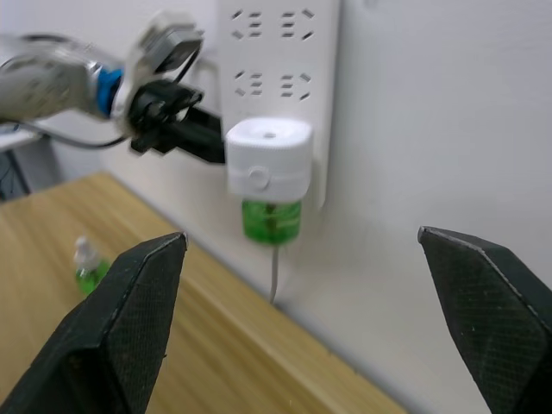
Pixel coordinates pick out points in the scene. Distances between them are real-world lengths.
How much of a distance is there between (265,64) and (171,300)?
0.192m

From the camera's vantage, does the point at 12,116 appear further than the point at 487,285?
Yes

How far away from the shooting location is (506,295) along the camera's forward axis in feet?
0.216

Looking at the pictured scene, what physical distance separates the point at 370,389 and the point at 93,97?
15.89 inches

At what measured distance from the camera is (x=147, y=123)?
0.271 meters

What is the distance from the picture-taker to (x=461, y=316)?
0.269ft

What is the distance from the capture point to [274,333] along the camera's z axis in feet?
1.390

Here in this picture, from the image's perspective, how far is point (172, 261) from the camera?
0.091 meters

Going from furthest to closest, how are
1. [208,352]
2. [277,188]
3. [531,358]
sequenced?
[208,352] > [277,188] > [531,358]

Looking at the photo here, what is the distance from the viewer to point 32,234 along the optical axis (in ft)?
1.789

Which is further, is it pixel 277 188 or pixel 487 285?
pixel 277 188

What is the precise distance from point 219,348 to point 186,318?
6.2 cm

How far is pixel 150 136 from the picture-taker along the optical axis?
0.909ft

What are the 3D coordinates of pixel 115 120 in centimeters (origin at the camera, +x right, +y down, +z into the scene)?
(-13.0, -7.0, 27.1)

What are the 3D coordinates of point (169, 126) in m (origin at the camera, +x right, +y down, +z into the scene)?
(-0.086, -0.065, 0.272)

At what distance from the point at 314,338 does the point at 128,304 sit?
393 millimetres

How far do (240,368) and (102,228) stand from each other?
1.135 ft

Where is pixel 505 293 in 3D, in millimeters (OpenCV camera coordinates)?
(46, 17, 66)

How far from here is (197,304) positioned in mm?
453

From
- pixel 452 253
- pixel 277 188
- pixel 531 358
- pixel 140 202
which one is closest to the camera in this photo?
pixel 531 358

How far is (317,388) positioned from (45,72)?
397mm

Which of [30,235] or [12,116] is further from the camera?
[30,235]

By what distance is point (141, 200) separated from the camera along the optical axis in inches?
25.12
